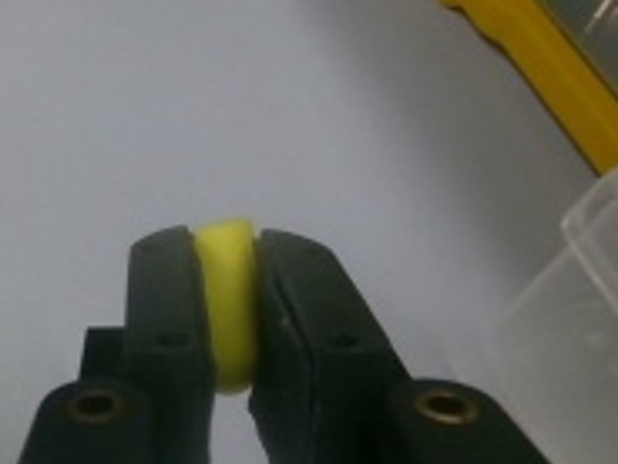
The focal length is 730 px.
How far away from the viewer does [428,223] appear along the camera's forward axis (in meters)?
0.26

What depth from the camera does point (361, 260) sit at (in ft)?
0.82

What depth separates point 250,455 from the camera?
0.21m

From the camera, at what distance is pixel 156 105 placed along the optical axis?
0.27 meters

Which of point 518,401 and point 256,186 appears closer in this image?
point 518,401

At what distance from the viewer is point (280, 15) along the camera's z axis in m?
0.30

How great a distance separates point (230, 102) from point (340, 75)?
0.04m

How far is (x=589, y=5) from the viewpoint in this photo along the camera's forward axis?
274mm

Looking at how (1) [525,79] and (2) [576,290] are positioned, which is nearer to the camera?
(2) [576,290]

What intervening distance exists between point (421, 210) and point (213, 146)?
0.248 ft

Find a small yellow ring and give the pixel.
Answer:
(223,300)

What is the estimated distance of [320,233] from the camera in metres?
0.25

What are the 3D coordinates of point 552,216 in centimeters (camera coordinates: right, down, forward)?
(8.1, -0.5, 27.1)

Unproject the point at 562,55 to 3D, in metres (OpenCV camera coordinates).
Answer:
(0.087, -0.062, 0.280)

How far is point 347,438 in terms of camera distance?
76 mm

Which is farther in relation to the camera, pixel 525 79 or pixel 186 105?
pixel 525 79

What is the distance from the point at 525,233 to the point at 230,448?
126 millimetres

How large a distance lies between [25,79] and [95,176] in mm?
53
